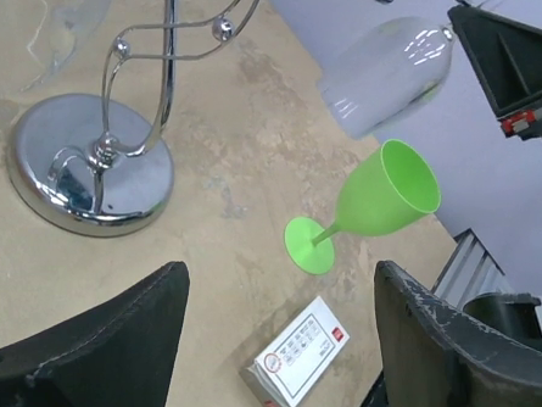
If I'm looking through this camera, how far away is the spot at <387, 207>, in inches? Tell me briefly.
In camera coordinates, the spot at <387, 207> has a depth of 17.5 in.
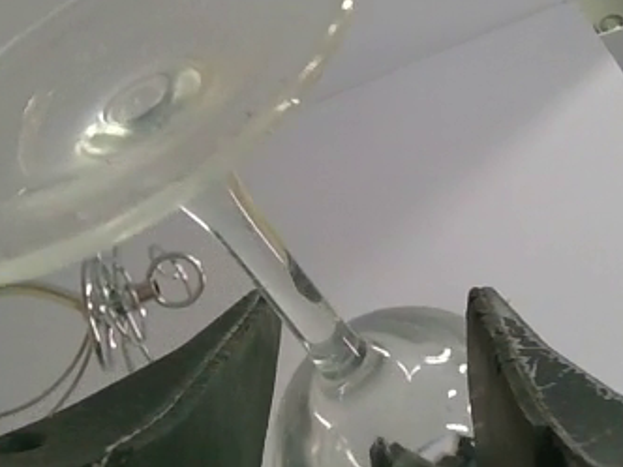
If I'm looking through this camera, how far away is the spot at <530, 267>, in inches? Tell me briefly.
In camera coordinates, the spot at <530, 267> has a depth of 34.9 in.
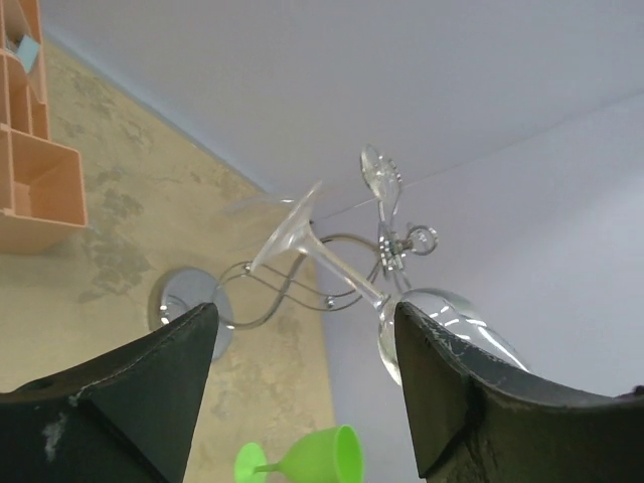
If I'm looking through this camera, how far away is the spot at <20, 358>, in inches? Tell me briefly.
In camera coordinates, the spot at <20, 358> has a depth of 14.4 in.
